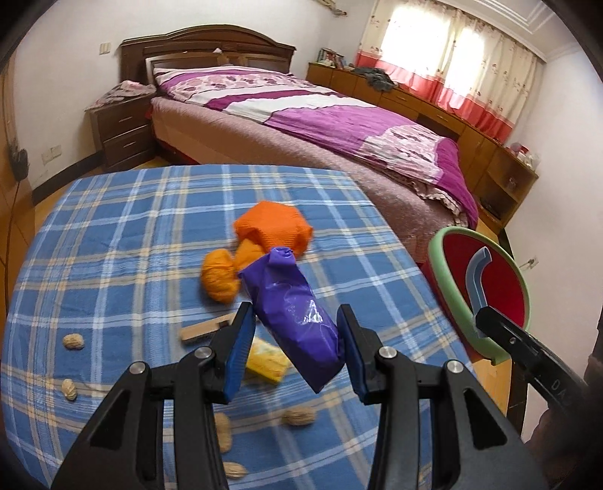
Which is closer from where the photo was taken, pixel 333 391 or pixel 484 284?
pixel 333 391

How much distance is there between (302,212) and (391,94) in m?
2.993

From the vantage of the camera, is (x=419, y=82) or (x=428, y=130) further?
(x=419, y=82)

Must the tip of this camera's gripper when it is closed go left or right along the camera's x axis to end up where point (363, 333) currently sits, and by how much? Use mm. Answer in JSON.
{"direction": "right", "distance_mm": 28}

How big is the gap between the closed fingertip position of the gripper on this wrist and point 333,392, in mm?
96

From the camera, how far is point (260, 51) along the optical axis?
1.795 metres

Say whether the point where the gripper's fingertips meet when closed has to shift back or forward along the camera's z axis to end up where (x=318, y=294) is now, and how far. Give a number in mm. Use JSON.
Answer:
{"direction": "forward", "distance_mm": 103}

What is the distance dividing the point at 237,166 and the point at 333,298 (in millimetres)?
287

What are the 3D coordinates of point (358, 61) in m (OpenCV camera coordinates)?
(0.851, -2.673, 2.413)

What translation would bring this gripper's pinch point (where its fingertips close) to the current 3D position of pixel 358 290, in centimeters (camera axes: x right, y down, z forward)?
(6.6, 1.1, 11.7)

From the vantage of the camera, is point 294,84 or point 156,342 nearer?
point 156,342

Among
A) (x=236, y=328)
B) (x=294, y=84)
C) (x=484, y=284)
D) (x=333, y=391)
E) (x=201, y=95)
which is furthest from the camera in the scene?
(x=294, y=84)

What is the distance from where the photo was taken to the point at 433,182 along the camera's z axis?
63.7 cm

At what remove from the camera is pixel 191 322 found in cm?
18.3

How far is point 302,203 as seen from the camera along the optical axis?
34.0cm

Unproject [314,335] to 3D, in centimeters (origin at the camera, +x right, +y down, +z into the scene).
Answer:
(0.7, 3.9, 10.1)

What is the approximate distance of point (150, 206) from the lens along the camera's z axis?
0.269m

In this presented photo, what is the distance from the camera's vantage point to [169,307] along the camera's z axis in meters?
0.186

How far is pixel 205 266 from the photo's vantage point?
20.0 centimetres

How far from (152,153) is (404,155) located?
1.621 m

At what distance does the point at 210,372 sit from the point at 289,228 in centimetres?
18.6

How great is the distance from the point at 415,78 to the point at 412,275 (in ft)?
11.115

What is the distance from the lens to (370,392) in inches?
2.52

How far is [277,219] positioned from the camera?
0.249 meters

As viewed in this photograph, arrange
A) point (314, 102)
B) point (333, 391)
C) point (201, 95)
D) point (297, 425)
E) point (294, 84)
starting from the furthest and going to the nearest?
point (294, 84) → point (314, 102) → point (201, 95) → point (333, 391) → point (297, 425)

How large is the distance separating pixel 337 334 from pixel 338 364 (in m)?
0.015

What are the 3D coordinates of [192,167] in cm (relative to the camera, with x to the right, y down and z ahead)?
(-18.5, -14.1, 35.4)
